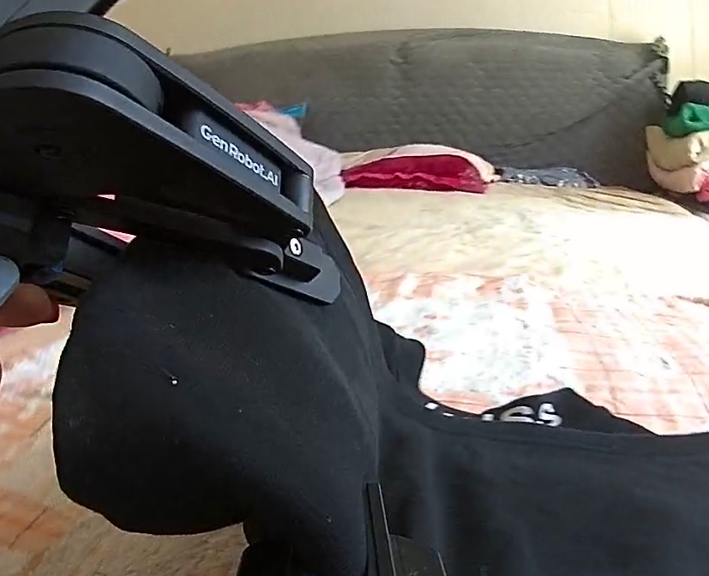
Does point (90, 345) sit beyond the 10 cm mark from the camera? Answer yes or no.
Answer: No.
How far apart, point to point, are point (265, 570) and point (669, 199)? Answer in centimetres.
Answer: 200.1 cm or so.
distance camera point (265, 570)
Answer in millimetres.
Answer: Approximately 83 mm.
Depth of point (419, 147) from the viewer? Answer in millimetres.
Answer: About 1726 mm from the camera.
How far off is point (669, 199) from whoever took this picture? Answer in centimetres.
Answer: Around 166.4 cm.
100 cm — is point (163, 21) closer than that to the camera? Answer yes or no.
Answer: No.
